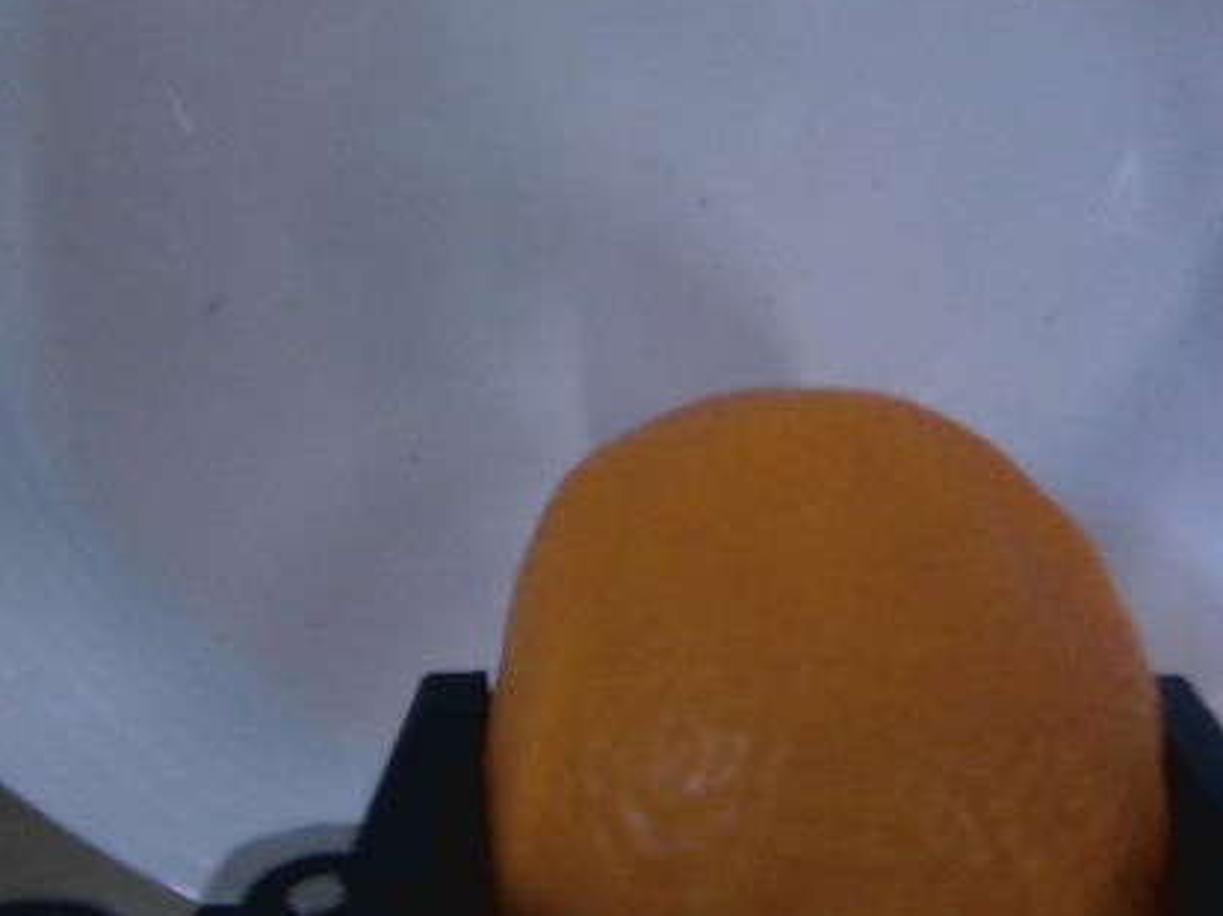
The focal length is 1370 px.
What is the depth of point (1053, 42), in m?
0.150
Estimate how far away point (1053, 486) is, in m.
0.182
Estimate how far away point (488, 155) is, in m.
0.152
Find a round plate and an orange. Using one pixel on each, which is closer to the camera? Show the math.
Round plate: at (335, 48), depth: about 14.0 cm
Orange: at (825, 734), depth: about 11.2 cm
Depths: 11.2 < 14.0
Answer: orange
